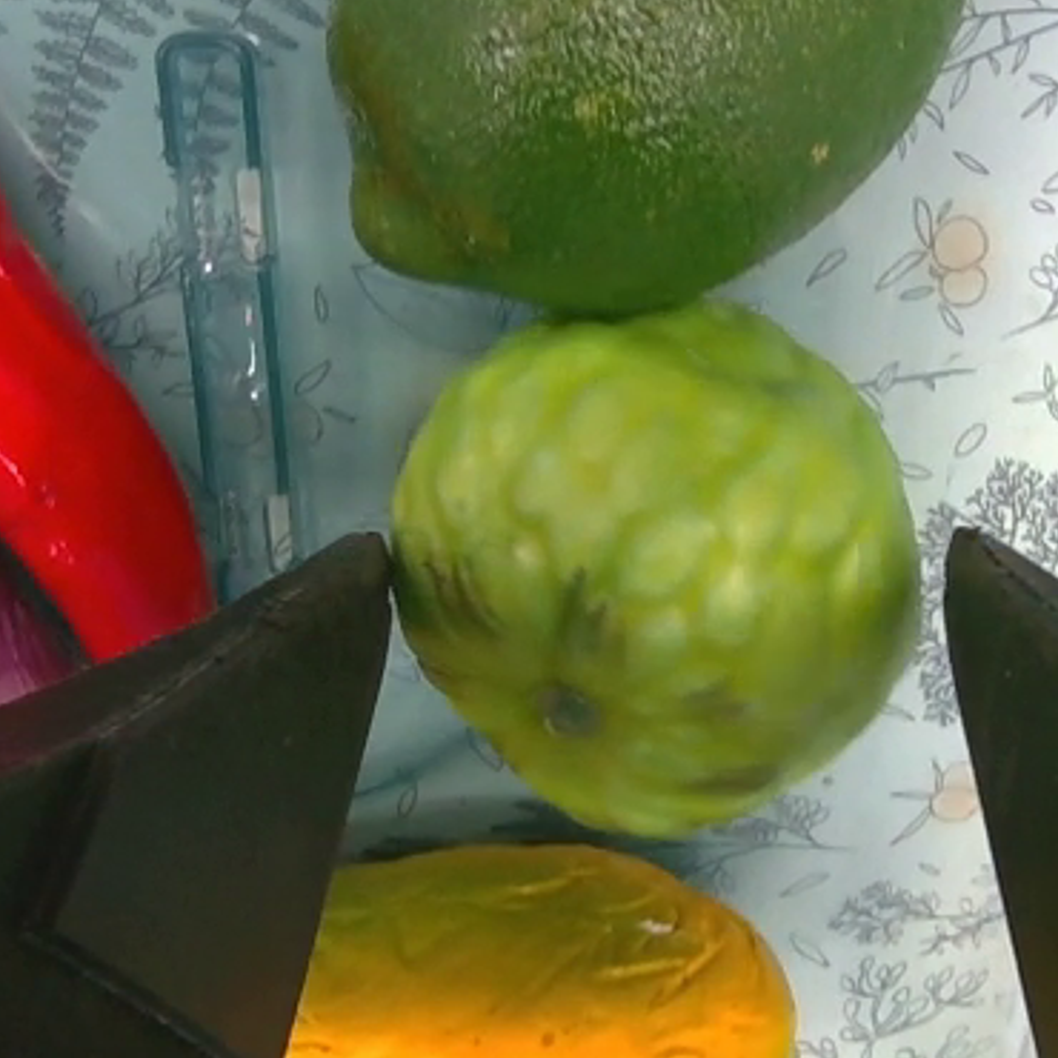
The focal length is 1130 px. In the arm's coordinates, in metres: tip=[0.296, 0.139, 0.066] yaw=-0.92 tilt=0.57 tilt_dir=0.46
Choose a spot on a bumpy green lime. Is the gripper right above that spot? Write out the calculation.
Bumpy green lime: at (659, 593)
Spot straight below the gripper: (665, 563)
Offset right in the picture ≈ -0.003 m
Offset up in the picture ≈ 0.007 m (measured parallel to the ground, though from here the point appears below the landing spot)
Picture right, in the arm's axes = (cos(yaw), sin(yaw)) = (cos(-0.92), sin(-0.92)) = (0.606, -0.796)
Picture up, in the arm's axes = (-sin(yaw), cos(yaw)) = (0.796, 0.606)
Move = offset right · picture right + offset up · picture up = -0.003 · (0.606, -0.796) + 0.007 · (0.796, 0.606) = (0.004, 0.007) m
Target = tip + move = (0.296, 0.139) + (0.004, 0.007) = (0.300, 0.146) m
Distance to move = √(0.004² + 0.007²) = 0.008 m
Lined up (within 0.02 m)? 0.008 < 0.02, so yes
